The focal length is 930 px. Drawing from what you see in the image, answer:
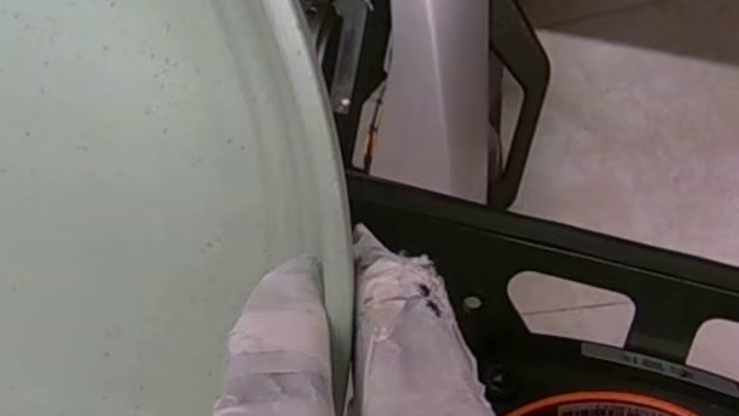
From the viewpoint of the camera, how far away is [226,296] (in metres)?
0.155

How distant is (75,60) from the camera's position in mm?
148

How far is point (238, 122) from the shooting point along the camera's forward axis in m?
0.140

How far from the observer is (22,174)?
0.533ft

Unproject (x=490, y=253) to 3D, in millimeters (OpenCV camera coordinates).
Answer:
(34, 14, 274)

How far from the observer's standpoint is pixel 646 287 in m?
0.268

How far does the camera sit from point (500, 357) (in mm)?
270

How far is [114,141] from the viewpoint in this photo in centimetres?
15.2

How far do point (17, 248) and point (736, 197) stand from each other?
35.96 inches

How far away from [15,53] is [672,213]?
920mm

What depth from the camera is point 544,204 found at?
102.0 cm

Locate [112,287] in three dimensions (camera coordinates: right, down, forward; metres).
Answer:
(-0.048, 0.015, 0.166)

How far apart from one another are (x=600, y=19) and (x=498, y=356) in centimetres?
73.1

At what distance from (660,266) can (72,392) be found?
167 mm

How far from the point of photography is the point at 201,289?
15.7 centimetres

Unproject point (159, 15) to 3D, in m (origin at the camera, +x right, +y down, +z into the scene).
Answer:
(-0.031, -0.028, 0.137)

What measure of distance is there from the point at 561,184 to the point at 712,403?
765mm

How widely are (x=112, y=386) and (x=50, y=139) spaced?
0.051 metres
